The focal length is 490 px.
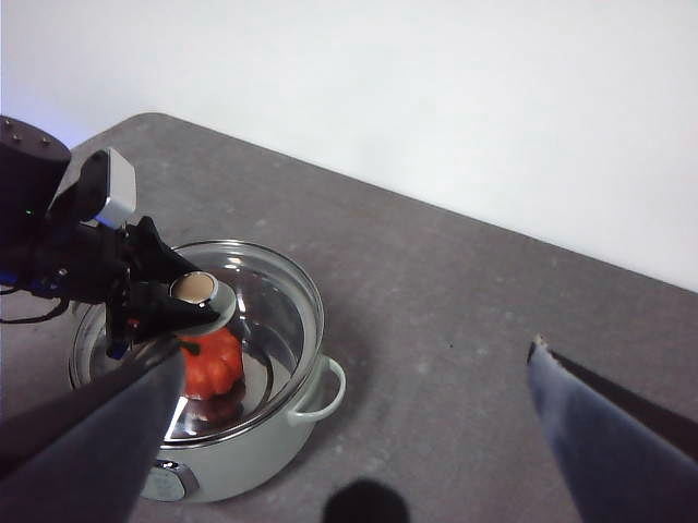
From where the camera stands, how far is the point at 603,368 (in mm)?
656

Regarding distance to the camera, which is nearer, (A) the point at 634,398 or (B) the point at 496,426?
(A) the point at 634,398

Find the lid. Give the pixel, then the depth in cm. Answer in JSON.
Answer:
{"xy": [278, 316], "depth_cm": 56.5}

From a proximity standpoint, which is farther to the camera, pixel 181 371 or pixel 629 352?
pixel 629 352

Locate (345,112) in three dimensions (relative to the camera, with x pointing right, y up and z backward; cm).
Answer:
(-2.2, 25.5, -85.0)

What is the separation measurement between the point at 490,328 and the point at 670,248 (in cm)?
31.2

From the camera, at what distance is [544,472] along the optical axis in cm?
54.9

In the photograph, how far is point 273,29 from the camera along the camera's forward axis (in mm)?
810

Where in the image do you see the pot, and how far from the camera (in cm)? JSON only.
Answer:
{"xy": [251, 458], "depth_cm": 44.9}

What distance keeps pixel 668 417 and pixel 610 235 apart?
0.77 metres

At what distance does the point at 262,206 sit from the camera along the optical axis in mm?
855

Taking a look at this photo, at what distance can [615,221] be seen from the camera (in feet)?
2.49

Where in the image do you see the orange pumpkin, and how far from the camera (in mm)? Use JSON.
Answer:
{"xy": [213, 365], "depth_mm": 489}

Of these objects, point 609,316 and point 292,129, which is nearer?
point 609,316

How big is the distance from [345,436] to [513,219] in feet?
1.56

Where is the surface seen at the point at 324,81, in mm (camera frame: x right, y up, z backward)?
(-56, 301, -829)

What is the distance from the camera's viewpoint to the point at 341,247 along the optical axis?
0.79 metres

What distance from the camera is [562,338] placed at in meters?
0.69

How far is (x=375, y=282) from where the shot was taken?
741 millimetres

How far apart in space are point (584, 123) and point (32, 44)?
1127mm
